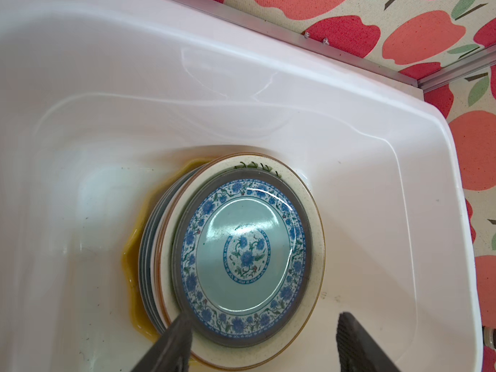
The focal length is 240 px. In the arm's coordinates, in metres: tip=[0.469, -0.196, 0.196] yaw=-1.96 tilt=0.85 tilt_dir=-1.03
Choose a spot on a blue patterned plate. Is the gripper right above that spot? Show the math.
Blue patterned plate: at (243, 237)
Spot straight below the gripper: (182, 278)
Offset right in the picture ≈ 0.059 m
Offset up in the picture ≈ 0.028 m
Picture right, in the arm's axes = (cos(yaw), sin(yaw)) = (cos(-1.96), sin(-1.96)) = (-0.379, -0.925)
Picture up, in the arm's axes = (-sin(yaw), cos(yaw)) = (0.925, -0.379)
Move = offset right * picture right + offset up * picture up = 0.059 * (-0.379, -0.925) + 0.028 * (0.925, -0.379) = (0.004, -0.065) m
Target = tip + move = (0.469, -0.196) + (0.004, -0.065) = (0.473, -0.261) m
Length of the move = sqrt(0.004^2 + (-0.065)^2) = 0.065 m
Lined up (within 0.02 m)? 0.065 >= 0.02, so no
